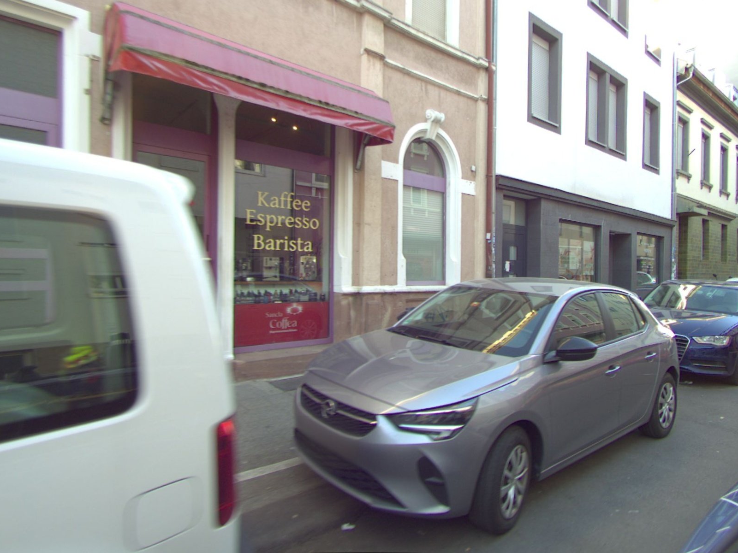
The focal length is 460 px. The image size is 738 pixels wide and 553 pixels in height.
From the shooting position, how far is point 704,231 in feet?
57.1

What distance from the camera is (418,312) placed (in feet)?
13.7

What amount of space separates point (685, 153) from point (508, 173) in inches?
473

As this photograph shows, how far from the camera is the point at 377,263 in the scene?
22.7 ft

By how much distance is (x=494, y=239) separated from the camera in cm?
871

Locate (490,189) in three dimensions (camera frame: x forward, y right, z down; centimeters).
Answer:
(850, 226, -157)

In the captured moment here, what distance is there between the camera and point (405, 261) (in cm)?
737

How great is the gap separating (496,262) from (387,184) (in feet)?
9.66

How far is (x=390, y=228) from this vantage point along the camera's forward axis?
23.6 feet

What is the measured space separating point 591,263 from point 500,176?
4721 mm

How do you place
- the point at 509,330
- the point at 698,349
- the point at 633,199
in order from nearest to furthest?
the point at 509,330 < the point at 698,349 < the point at 633,199

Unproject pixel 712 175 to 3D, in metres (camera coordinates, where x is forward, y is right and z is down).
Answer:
(18.28, 13.75, -3.87)

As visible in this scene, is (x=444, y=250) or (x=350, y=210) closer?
(x=350, y=210)

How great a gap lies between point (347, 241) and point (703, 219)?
17.0 meters

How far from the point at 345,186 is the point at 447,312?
338 centimetres

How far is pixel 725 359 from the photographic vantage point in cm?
632

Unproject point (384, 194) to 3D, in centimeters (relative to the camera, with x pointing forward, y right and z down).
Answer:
(706, 25, -122)

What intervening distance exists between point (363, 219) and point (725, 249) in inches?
781

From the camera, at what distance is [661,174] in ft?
47.4

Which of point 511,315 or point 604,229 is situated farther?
point 604,229

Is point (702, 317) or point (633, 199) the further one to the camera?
point (633, 199)

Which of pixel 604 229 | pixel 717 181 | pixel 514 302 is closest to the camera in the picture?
pixel 514 302

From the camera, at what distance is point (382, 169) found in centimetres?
702
